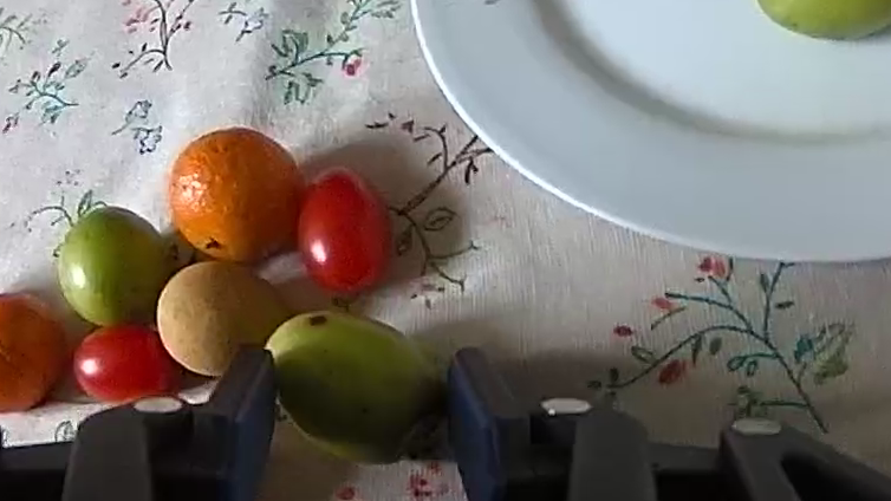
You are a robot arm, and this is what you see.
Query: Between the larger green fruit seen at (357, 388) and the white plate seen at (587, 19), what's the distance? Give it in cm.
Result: 11.4 centimeters
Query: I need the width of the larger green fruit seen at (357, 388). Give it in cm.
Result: 2.9 centimeters
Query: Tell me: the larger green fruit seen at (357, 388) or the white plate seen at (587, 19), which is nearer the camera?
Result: the larger green fruit
